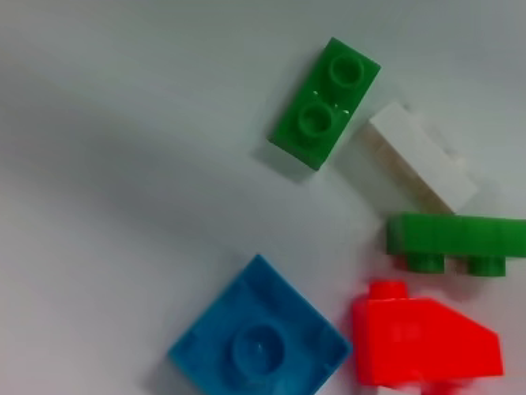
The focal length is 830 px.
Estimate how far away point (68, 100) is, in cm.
21.3
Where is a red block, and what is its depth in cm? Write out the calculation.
Location: (417, 341)
Endpoints: (353, 336), (479, 325)
Apparent span = √((479 − 353)² + (336 − 325)²) = 126 px
Physical span ≈ 3.0 cm
Distance = focal length × physical span / apparent span = 830 × 3.0 / 126 = 19.8 cm
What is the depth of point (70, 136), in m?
0.211
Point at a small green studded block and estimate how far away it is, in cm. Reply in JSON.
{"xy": [424, 239], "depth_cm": 20.2}
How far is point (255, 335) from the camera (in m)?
0.197
